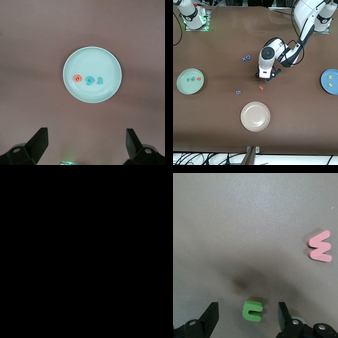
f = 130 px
how far the green plate located at (92, 60) from gripper fingers
(Unit: inches)
Answer: 12.6
